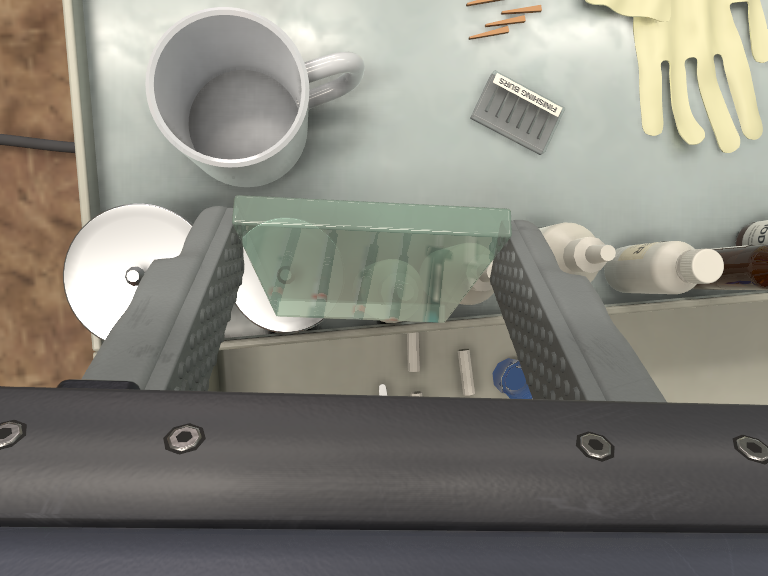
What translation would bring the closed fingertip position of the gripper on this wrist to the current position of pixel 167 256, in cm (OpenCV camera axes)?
(-10.8, -0.4, 13.7)

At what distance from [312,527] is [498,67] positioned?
385mm

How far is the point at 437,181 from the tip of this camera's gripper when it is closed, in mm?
238

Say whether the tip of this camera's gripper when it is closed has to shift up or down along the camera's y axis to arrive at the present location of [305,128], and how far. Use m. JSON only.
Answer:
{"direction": "up", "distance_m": 0.080}

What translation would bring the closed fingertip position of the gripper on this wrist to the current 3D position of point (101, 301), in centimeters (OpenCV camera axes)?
(-14.0, 1.9, 13.3)

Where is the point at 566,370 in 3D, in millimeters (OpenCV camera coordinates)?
(34, 16, 110)

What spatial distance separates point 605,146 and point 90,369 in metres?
0.39

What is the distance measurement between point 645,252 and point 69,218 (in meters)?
1.11

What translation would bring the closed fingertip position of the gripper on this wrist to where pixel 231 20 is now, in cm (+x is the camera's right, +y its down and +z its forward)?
(-7.6, -12.8, 14.1)

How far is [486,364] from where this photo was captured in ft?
1.65

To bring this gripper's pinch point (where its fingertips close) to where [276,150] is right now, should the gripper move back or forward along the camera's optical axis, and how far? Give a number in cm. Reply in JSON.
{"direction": "forward", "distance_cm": 13.7}

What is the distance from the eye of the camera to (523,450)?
72mm

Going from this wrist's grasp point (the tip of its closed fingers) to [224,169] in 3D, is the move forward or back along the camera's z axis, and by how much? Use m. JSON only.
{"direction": "forward", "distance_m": 0.143}

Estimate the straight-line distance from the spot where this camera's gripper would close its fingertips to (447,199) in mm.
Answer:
238

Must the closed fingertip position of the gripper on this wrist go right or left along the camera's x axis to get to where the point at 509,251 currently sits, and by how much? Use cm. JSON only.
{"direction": "right", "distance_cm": 3.6}

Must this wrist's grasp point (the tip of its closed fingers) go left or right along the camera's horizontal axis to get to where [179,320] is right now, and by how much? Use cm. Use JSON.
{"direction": "left", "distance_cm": 3.5}

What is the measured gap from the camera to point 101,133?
36.6 cm

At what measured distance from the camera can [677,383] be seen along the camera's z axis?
0.52 m

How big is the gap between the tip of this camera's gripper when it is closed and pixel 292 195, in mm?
229

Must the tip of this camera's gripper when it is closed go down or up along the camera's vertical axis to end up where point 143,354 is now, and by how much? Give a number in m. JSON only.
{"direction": "down", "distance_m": 0.023}
